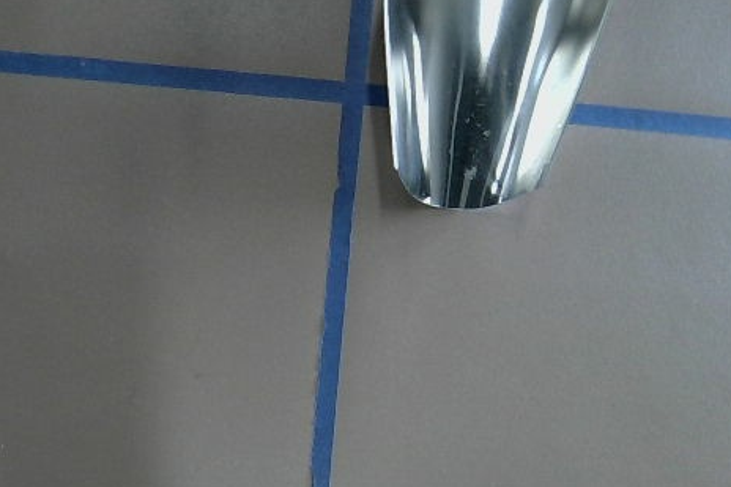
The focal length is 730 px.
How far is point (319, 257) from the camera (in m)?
0.346
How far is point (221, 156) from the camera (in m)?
0.341
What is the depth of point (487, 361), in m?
0.352
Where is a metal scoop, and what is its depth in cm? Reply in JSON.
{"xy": [492, 19], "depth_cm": 31.6}
